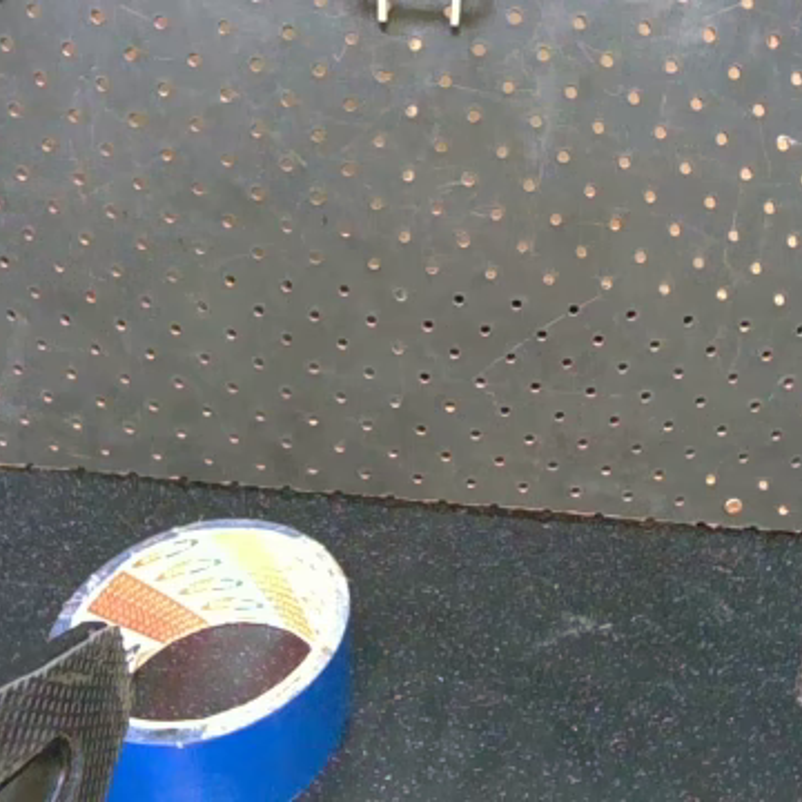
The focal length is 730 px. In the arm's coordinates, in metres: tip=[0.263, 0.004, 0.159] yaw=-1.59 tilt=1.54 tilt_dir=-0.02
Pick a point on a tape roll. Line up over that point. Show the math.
Tape roll: at (226, 598)
Spot straight below the gripper: below the picture
Offset right in the picture ≈ -0.085 m
Offset up in the picture ≈ 0.132 m
Picture right, in the arm's axes = (cos(yaw), sin(yaw)) = (cos(-1.59), sin(-1.59)) = (-0.019, -1.000)
Picture up, in the arm's axes = (-sin(yaw), cos(yaw)) = (1.000, -0.019)
Move = offset right × picture right + offset up × picture up = -0.085 × (-0.019, -1.000) + 0.132 × (1.000, -0.019) = (0.134, 0.082) m
Goal = tip + move = (0.263, 0.004) + (0.134, 0.082) = (0.397, 0.086) m
Length of the move = √(0.134² + 0.082²) = 0.157 m
Already lined up (within 0.02 m)? 0.157 ≥ 0.02, so no
